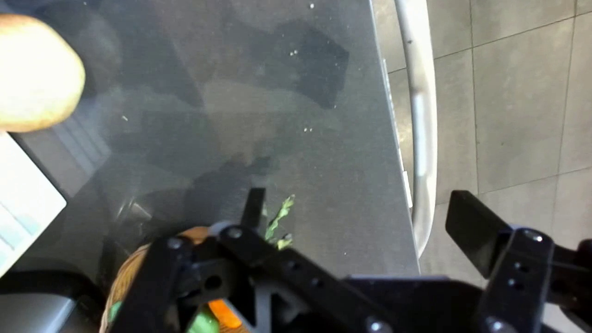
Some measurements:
**Which of the two, the surface at x=405, y=104 or the surface at x=146, y=30, is further from the camera?
A. the surface at x=146, y=30
B. the surface at x=405, y=104**
B. the surface at x=405, y=104

**Which of the two, the surface at x=558, y=86 or the surface at x=322, y=252, is further from the camera?
A. the surface at x=558, y=86
B. the surface at x=322, y=252**
A. the surface at x=558, y=86

**Which of the two, the surface at x=488, y=64 or the surface at x=120, y=84, is further from the camera?
A. the surface at x=120, y=84
B. the surface at x=488, y=64**
B. the surface at x=488, y=64

**Quick one: depth of the surface at x=307, y=78?
A. 0.114 meters
B. 0.240 meters**
B. 0.240 meters

